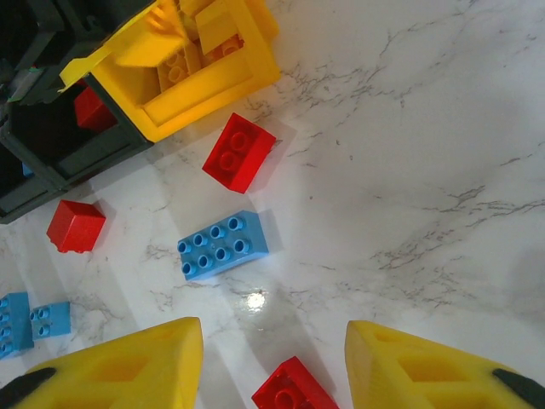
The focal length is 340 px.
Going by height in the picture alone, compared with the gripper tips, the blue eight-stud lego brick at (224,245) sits higher.
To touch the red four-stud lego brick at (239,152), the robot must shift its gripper 3 centimeters left, 1 centimeter up and 16 centimeters forward.
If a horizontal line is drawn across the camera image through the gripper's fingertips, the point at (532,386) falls below it.
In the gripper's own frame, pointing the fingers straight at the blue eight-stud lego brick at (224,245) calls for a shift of 4 centimeters left and 5 centimeters down.
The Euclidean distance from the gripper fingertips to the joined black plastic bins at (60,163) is 29 centimeters.
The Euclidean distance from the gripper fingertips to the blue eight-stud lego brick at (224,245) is 14 centimeters.
